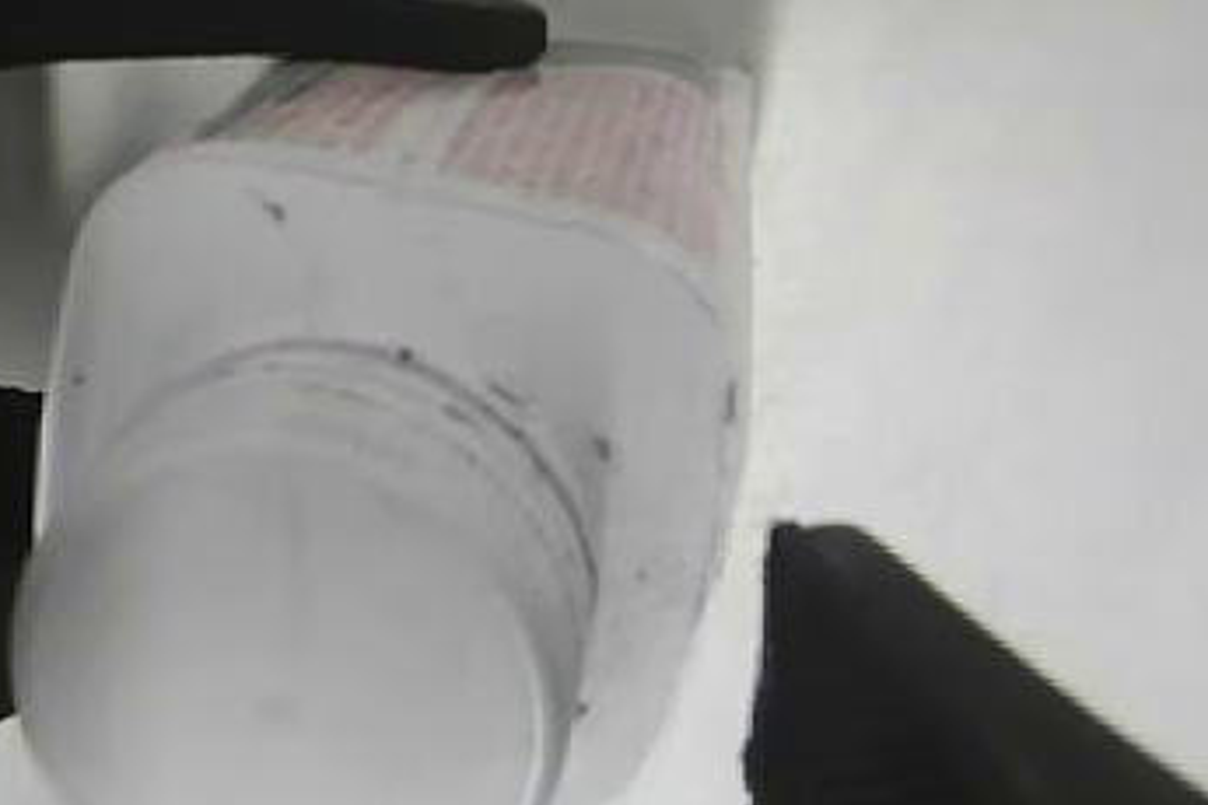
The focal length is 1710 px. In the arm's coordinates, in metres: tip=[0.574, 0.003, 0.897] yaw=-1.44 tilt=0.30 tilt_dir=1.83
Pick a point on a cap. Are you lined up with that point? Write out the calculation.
Cap: pixel (295, 694)
Where the gripper would land: (337, 656)
Offset right in the image ≈ 0.001 m
Offset up in the image ≈ 0.008 m, ignoring height (the point only appears below the landing spot because of the viewpoint)
Image right, in the arm's axes = (cos(yaw), sin(yaw)) = (cos(-1.44), sin(-1.44)) = (0.130, -0.991)
Image up, in the arm's axes = (-sin(yaw), cos(yaw)) = (0.991, 0.130)
Move = offset right × image right + offset up × image up = 0.001 × (0.130, -0.991) + 0.008 × (0.991, 0.130) = (0.008, 0.000) m
Target = tip + move = (0.574, 0.003) + (0.008, 0.000) = (0.582, 0.003) m
Length of the move = √(0.008² + 0.000²) = 0.008 m
Lined up (within 0.02 m)? 0.008 < 0.02, so yes
